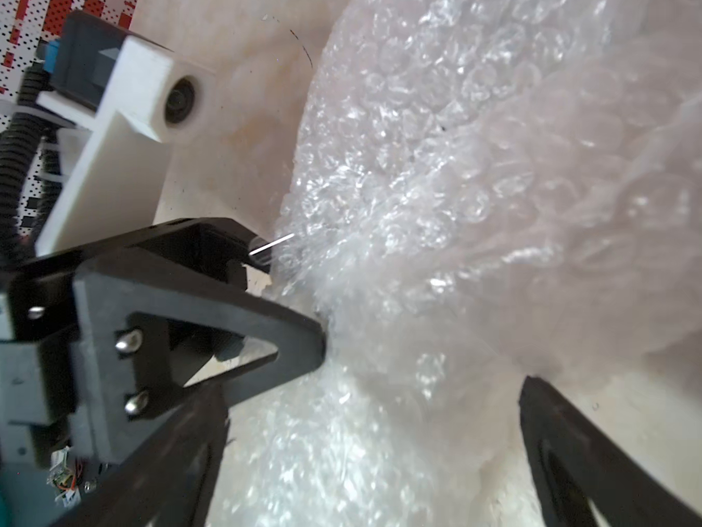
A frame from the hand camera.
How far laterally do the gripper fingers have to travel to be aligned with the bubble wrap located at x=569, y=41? right 5.0 centimeters
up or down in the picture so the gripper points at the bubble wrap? up
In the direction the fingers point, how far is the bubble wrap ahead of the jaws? 3.5 centimeters
